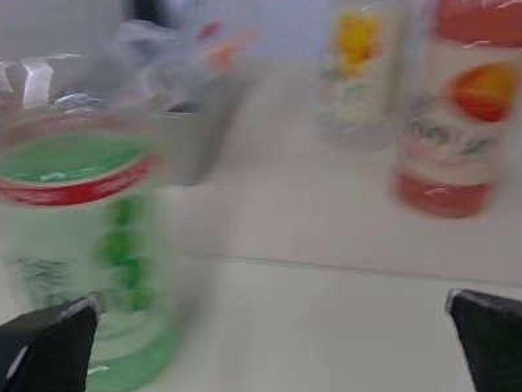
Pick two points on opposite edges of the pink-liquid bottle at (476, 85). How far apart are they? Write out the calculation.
Actual size ≈ 5.5 cm
Opposite edges: (422, 70), (518, 98)
Size in the image = √((518 - 422)² + (98 - 70)²) = 100 px
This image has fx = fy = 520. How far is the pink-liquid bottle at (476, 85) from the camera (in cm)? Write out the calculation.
Depth = focal length × actual size / size in the image = 520 × 5.5 / 100 = 28.6 cm
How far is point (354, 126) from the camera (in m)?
0.393
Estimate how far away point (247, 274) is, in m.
0.286
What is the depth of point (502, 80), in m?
0.278
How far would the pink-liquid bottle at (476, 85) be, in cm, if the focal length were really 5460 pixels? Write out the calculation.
Depth = focal length × actual size / size in the image = 5460 × 5.5 / 100 = 300.3 cm
